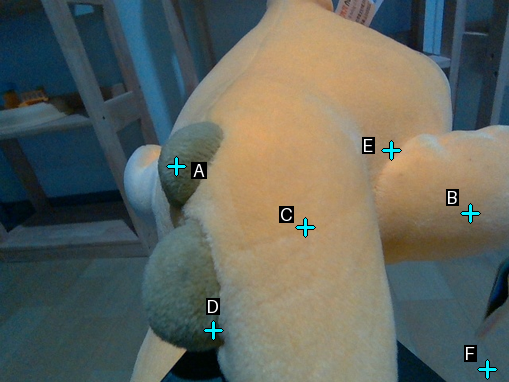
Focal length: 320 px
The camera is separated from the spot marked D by 2.4 inches.
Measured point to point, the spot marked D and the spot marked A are 1.3 inches apart.
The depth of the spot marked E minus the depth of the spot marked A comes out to 1.5 inches.
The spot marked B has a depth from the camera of 3.8 inches.
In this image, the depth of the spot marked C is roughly 2.5 inches.
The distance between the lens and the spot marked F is 25.0 inches.
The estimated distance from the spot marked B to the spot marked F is 29.8 inches.
